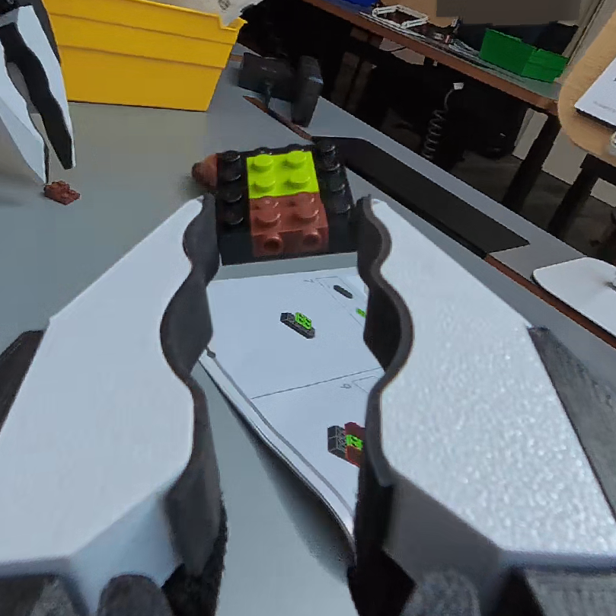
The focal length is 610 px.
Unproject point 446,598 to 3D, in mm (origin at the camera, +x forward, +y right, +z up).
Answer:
(62, 13, -28)

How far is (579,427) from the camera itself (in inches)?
3.14

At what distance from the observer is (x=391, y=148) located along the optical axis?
0.767 m

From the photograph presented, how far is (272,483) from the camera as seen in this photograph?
26.2 cm

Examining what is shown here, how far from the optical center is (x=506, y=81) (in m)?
1.760

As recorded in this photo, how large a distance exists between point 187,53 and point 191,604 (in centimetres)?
50.6

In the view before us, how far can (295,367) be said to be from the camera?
1.082ft

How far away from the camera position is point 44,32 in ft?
1.233

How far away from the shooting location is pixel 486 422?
0.263ft

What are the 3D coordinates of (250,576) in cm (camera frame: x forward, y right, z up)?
(22.6, -2.1, -9.3)

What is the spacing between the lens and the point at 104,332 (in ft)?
0.305

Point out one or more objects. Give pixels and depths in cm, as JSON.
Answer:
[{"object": "small brick assembly", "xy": [282, 202], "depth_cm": 13.5}]
